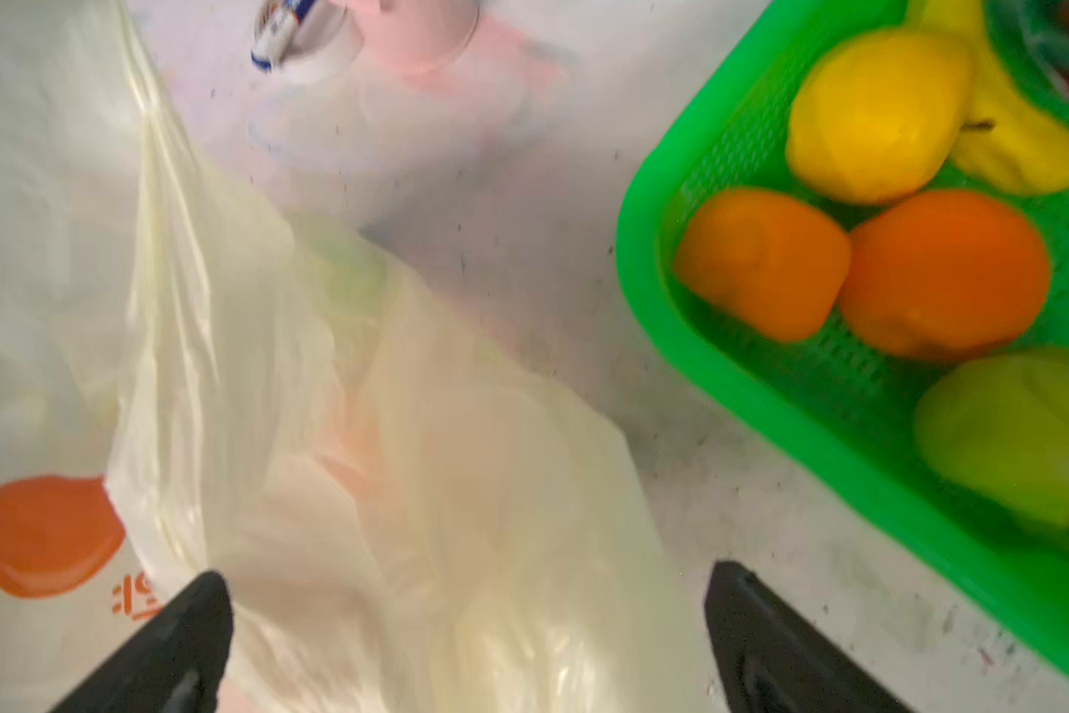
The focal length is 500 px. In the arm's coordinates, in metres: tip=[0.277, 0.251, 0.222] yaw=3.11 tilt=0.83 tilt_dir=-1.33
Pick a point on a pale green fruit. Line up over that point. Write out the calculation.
Pale green fruit: at (1043, 443)
Going straight down, the gripper lands at: (562, 522)
Error right in the image: about 0.185 m
Error up in the image: about 0.032 m
Image right, in the arm's axes = (cos(yaw), sin(yaw)) = (cos(3.11), sin(3.11)) = (-1.000, 0.032)
Image up, in the arm's axes = (-sin(yaw), cos(yaw)) = (-0.032, -1.000)
Move = error right * image right + error up * image up = 0.185 * (-1.000, 0.032) + 0.032 * (-0.032, -1.000) = (-0.186, -0.026) m
New position = tip + move = (0.277, 0.251) + (-0.186, -0.026) = (0.091, 0.225) m
Length of the move = sqrt((-0.186)^2 + (-0.026)^2) = 0.188 m
Already lined up (within 0.02 m)? 0.188 >= 0.02, so no
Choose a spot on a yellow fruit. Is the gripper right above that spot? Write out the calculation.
Yellow fruit: at (875, 112)
Going straight down, the gripper lands at: (562, 522)
Error right in the image: about 0.157 m
Error up in the image: about 0.166 m
Image right, in the arm's axes = (cos(yaw), sin(yaw)) = (cos(3.11), sin(3.11)) = (-1.000, 0.032)
Image up, in the arm's axes = (-sin(yaw), cos(yaw)) = (-0.032, -1.000)
Move = error right * image right + error up * image up = 0.157 * (-1.000, 0.032) + 0.166 * (-0.032, -1.000) = (-0.162, -0.161) m
New position = tip + move = (0.277, 0.251) + (-0.162, -0.161) = (0.115, 0.090) m
Length of the move = sqrt((-0.162)^2 + (-0.161)^2) = 0.228 m
Lined up (within 0.02 m)? 0.228 >= 0.02, so no
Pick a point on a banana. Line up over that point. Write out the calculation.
Banana: at (1021, 149)
Going straight down, the gripper lands at: (562, 522)
Error right in the image: about 0.232 m
Error up in the image: about 0.161 m
Image right, in the arm's axes = (cos(yaw), sin(yaw)) = (cos(3.11), sin(3.11)) = (-1.000, 0.032)
Image up, in the arm's axes = (-sin(yaw), cos(yaw)) = (-0.032, -1.000)
Move = error right * image right + error up * image up = 0.232 * (-1.000, 0.032) + 0.161 * (-0.032, -1.000) = (-0.237, -0.154) m
New position = tip + move = (0.277, 0.251) + (-0.237, -0.154) = (0.040, 0.097) m
Length of the move = sqrt((-0.237)^2 + (-0.154)^2) = 0.283 m
Already lined up (within 0.02 m)? 0.283 >= 0.02, so no
